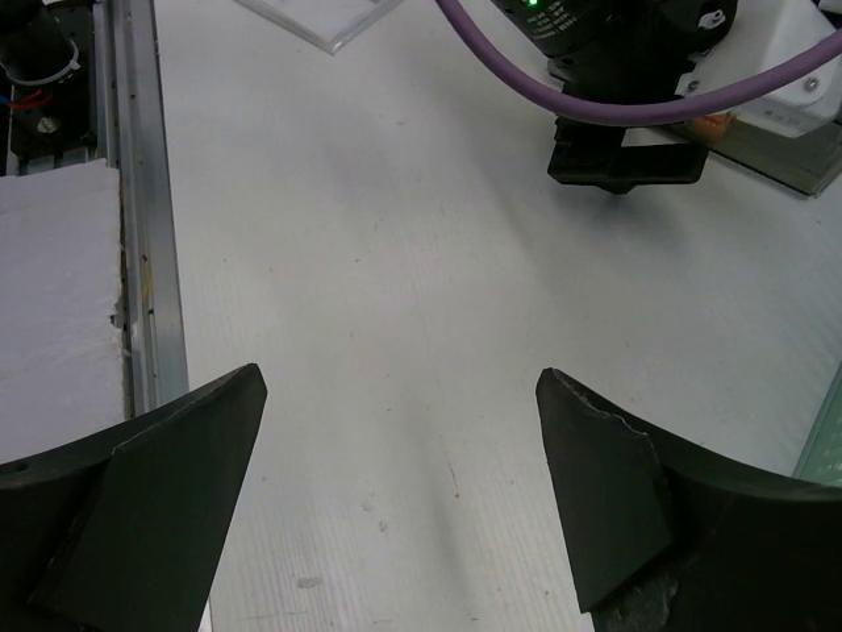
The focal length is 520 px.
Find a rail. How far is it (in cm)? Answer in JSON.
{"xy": [138, 211], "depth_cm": 43.2}
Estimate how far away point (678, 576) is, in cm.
7.0
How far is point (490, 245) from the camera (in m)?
0.39
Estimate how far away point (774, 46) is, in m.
0.23
